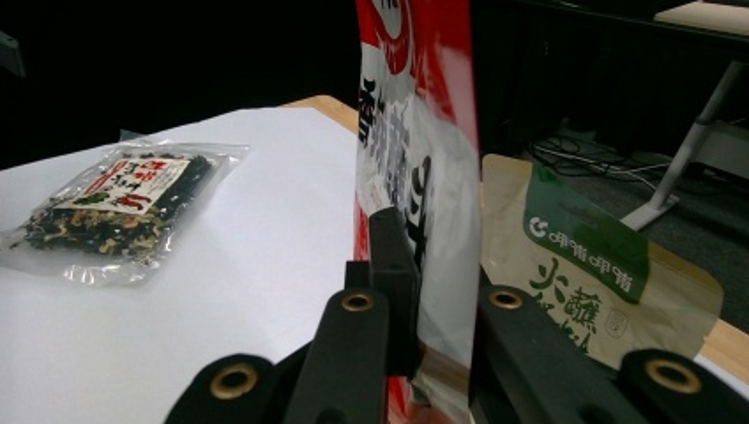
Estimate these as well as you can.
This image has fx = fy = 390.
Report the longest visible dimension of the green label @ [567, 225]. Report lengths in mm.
Approx. 70 mm.
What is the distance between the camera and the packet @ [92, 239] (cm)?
Approx. 38.6 cm.
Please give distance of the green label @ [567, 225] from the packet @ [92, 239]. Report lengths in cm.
Approx. 42.9 cm.
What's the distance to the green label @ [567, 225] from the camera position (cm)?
Approx. 20.1 cm.
